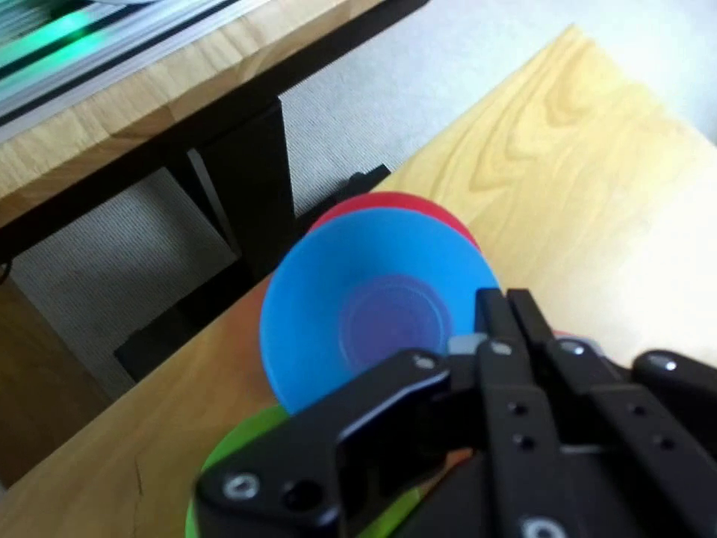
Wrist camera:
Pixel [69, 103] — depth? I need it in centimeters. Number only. 42.5
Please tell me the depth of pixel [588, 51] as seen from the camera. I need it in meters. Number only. 0.440
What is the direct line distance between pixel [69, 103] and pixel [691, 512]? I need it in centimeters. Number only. 46.6
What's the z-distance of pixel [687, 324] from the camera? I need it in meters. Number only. 0.375
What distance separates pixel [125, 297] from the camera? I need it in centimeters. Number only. 114.5
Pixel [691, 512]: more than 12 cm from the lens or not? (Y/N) N
